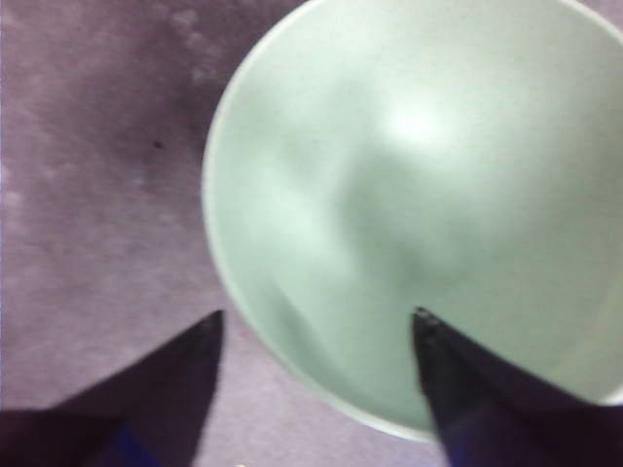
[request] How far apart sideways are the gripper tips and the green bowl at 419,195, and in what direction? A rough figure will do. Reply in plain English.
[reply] About 5cm to the right, I think.
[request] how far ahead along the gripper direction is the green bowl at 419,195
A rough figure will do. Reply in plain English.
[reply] That'd be 10cm.
